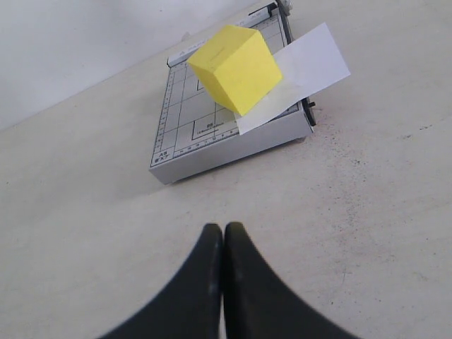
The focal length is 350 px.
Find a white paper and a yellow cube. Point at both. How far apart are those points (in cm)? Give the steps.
White paper: pixel (311, 63), depth ~ 35.0 cm
Yellow cube: pixel (236, 67), depth ~ 33.1 cm
Offset in the image plane ~ 7.7 cm
Depth offset = 35.0 - 33.1 = 1.9 cm
Distance = sqrt(offset in the image plane**2 + depth offset**2) = sqrt(7.7**2 + 1.9**2) = 7.9 cm
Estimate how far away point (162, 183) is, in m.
0.418
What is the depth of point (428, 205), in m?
0.252
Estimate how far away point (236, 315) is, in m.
0.077
